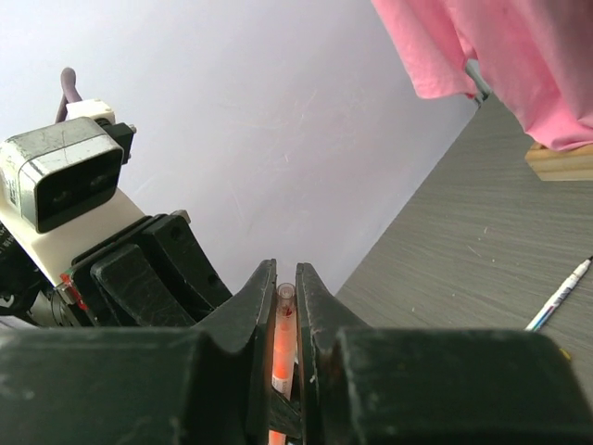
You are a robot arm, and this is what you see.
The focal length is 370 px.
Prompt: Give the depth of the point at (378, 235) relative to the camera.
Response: 856 mm

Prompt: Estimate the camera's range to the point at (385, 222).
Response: 857 mm

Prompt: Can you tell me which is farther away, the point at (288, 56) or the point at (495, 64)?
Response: the point at (288, 56)

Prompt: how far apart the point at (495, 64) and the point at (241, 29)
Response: 477 mm

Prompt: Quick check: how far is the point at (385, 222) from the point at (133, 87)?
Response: 598 mm

